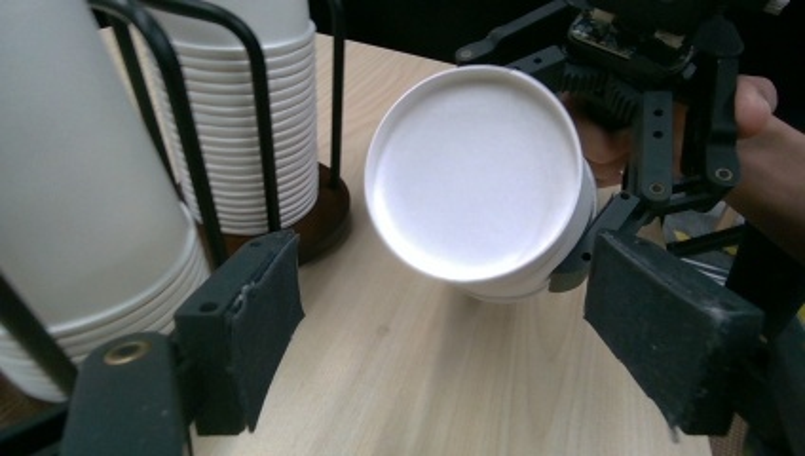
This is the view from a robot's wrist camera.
Input: Before the grasp: does the white paper cup seen at [481, 189] fit within a 4cm grip aperture? (Y/N)
Output: N
